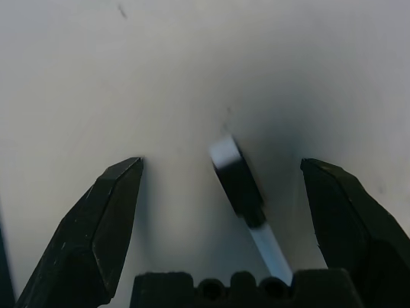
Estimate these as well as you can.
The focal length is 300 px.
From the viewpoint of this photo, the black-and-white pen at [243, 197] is 13 cm away.
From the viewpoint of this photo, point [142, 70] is 11 cm away.
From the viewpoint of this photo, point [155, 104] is 12 cm away.
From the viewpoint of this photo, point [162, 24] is 11 cm away.
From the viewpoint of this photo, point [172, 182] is 13 cm away.
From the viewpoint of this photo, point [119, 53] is 11 cm away.
